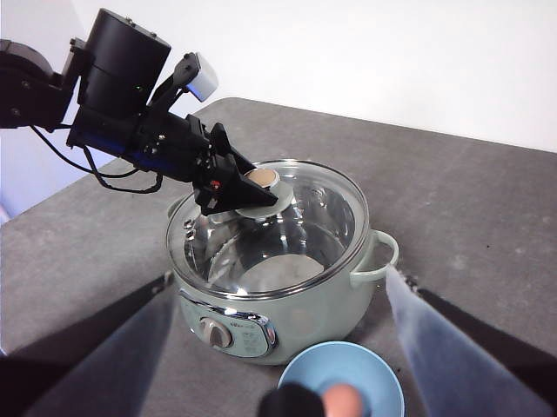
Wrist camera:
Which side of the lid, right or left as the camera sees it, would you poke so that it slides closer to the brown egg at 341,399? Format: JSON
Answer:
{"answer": "left"}
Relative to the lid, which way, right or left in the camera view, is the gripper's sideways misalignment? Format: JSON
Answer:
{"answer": "right"}
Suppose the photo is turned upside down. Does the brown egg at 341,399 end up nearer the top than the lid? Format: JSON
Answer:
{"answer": "yes"}
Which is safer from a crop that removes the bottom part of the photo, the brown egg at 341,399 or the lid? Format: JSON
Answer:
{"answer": "the lid"}
